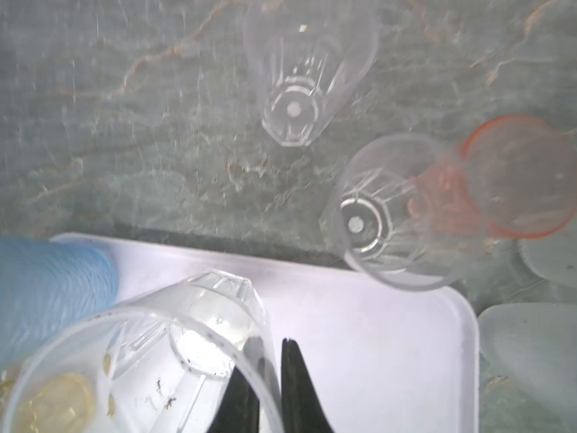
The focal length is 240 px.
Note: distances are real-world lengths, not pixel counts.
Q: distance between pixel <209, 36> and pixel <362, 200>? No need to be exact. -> 9 in
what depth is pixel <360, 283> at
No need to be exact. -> 9 in
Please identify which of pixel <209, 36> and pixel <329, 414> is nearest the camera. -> Pixel <329, 414>
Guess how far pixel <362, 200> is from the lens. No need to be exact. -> 9 in
